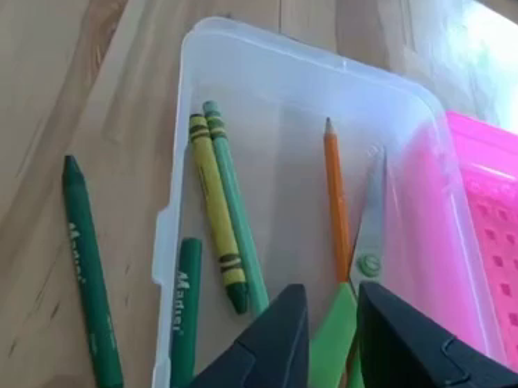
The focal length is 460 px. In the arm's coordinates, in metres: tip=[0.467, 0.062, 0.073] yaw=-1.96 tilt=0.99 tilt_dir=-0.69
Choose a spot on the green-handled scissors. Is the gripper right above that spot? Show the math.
Green-handled scissors: pixel (366, 237)
Where the gripper would land: (231, 373)
Gap right in the image: about 0.061 m
Gap up in the image: about 0.069 m
Image right, in the arm's axes = (cos(yaw), sin(yaw)) = (cos(-1.96), sin(-1.96)) = (-0.379, -0.925)
Image up, in the arm's axes = (-sin(yaw), cos(yaw)) = (0.925, -0.379)
Move = gap right * image right + gap up * image up = 0.061 * (-0.379, -0.925) + 0.069 * (0.925, -0.379) = (0.041, -0.083) m
New position = tip + move = (0.467, 0.062) + (0.041, -0.083) = (0.508, -0.021) m
Length of the move = sqrt(0.041^2 + (-0.083)^2) = 0.093 m
Lined up (within 0.02 m)? 0.093 >= 0.02, so no
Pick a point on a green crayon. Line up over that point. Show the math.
Green crayon: pixel (216, 200)
Where the gripper would land: (231, 373)
Gap right in the image: about -0.015 m
Gap up in the image: about 0.066 m
Image right, in the arm's axes = (cos(yaw), sin(yaw)) = (cos(-1.96), sin(-1.96)) = (-0.379, -0.925)
Image up, in the arm's axes = (-sin(yaw), cos(yaw)) = (0.925, -0.379)
Move = gap right * image right + gap up * image up = -0.015 * (-0.379, -0.925) + 0.066 * (0.925, -0.379) = (0.067, -0.011) m
New position = tip + move = (0.467, 0.062) + (0.067, -0.011) = (0.534, 0.051) m
Length of the move = sqrt(0.067^2 + (-0.011)^2) = 0.068 m
Already lined up (within 0.02 m)? 0.068 >= 0.02, so no
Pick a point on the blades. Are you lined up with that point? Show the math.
Blades: pixel (371, 200)
Where the gripper would land: (231, 373)
Gap right in the image: about 0.066 m
Gap up in the image: about 0.093 m
Image right, in the arm's axes = (cos(yaw), sin(yaw)) = (cos(-1.96), sin(-1.96)) = (-0.379, -0.925)
Image up, in the arm's axes = (-sin(yaw), cos(yaw)) = (0.925, -0.379)
Move = gap right * image right + gap up * image up = 0.066 * (-0.379, -0.925) + 0.093 * (0.925, -0.379) = (0.061, -0.096) m
New position = tip + move = (0.467, 0.062) + (0.061, -0.096) = (0.528, -0.034) m
Length of the move = sqrt(0.061^2 + (-0.096)^2) = 0.114 m
Lined up (within 0.02 m)? 0.114 >= 0.02, so no
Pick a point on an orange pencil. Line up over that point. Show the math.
Orange pencil: pixel (334, 202)
Where the gripper would land: (231, 373)
Gap right in the image: about 0.043 m
Gap up in the image: about 0.084 m
Image right, in the arm's axes = (cos(yaw), sin(yaw)) = (cos(-1.96), sin(-1.96)) = (-0.379, -0.925)
Image up, in the arm's axes = (-sin(yaw), cos(yaw)) = (0.925, -0.379)
Move = gap right * image right + gap up * image up = 0.043 * (-0.379, -0.925) + 0.084 * (0.925, -0.379) = (0.061, -0.072) m
New position = tip + move = (0.467, 0.062) + (0.061, -0.072) = (0.528, -0.010) m
Length of the move = sqrt(0.061^2 + (-0.072)^2) = 0.094 m
Already lined up (within 0.02 m)? 0.094 >= 0.02, so no
